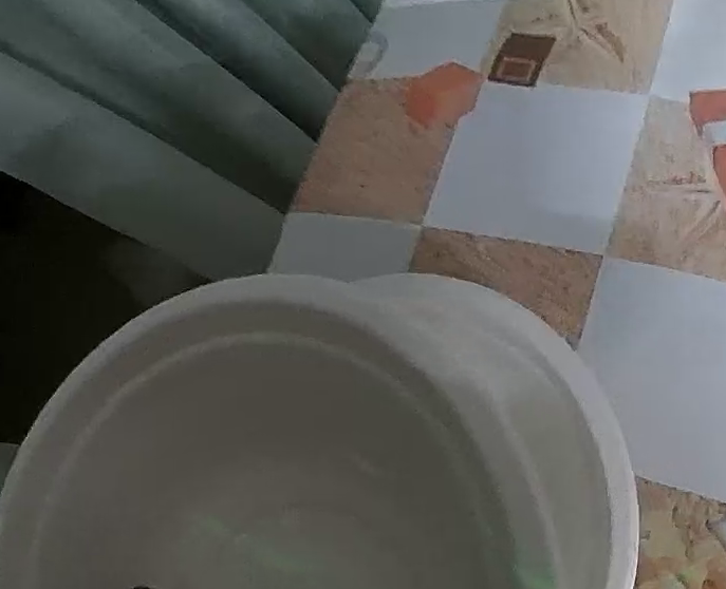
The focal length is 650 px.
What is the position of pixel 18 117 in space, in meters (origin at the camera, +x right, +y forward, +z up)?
(-0.288, 0.476, 0.162)

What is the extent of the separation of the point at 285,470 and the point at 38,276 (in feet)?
4.099

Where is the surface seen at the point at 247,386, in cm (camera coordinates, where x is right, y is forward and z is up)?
(-2.7, 14.7, -2.0)

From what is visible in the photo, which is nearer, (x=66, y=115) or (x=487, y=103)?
(x=487, y=103)

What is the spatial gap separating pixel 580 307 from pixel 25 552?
199 millimetres

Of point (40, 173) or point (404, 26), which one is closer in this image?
point (404, 26)

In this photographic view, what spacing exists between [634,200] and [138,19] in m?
0.483

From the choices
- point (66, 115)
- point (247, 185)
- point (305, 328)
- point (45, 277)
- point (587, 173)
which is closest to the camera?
point (305, 328)

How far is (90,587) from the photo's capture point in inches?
6.05

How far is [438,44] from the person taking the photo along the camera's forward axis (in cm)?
31.4

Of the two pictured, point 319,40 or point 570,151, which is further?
point 319,40

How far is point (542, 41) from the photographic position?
27.9 cm

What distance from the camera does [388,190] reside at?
302 millimetres

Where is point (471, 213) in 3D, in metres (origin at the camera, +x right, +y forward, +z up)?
(0.044, 0.272, 0.035)

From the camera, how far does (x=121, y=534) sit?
0.159 metres

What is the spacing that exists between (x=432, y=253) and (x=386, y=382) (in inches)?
6.20

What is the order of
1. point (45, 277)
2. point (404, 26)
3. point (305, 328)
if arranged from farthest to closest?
point (45, 277)
point (404, 26)
point (305, 328)

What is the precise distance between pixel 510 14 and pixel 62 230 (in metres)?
1.153

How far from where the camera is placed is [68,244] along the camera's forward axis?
48.42 inches

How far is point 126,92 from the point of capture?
1.831 feet

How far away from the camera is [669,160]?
0.227 m

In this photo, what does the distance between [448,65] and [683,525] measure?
0.233 m

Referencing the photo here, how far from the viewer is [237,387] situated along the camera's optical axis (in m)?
0.148
